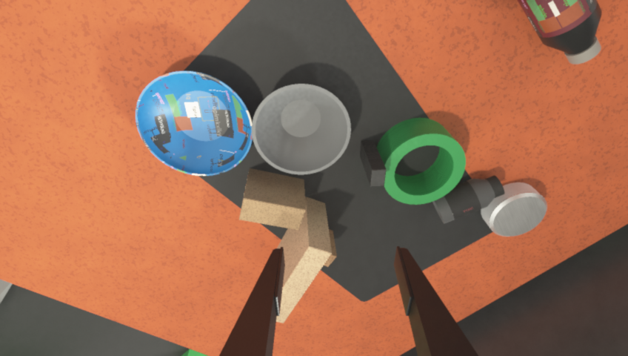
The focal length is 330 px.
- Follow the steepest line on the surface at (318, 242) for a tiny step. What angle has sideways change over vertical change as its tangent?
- 0 degrees
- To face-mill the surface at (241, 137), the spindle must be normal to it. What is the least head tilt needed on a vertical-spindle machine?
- 46 degrees
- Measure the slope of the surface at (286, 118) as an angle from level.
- 0 degrees
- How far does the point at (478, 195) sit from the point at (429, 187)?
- 7 centimetres
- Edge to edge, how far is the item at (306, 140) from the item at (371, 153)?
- 3 centimetres
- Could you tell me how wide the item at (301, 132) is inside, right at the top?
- 11 centimetres
